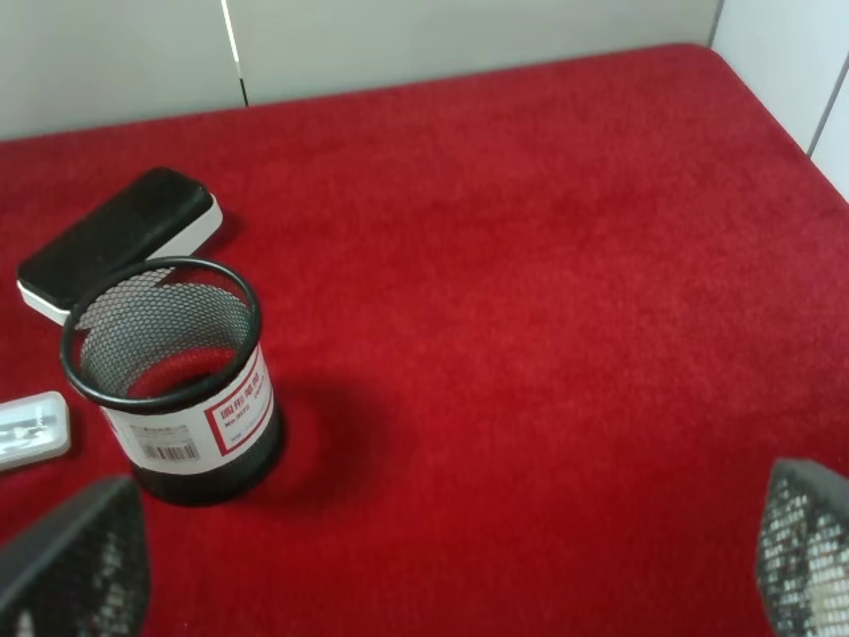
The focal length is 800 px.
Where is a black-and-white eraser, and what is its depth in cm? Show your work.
Location: (121, 239)
Endpoints: (34, 310), (205, 186)
Apparent span = √((205 - 34)² + (310 - 186)²) = 211 px
True span ≈ 12.9 cm
Distance = focal length · true span / apparent span = 800 · 12.9 / 211 = 48.9 cm
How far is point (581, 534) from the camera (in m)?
0.390
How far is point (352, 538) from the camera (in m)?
0.394
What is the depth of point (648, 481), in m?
0.408
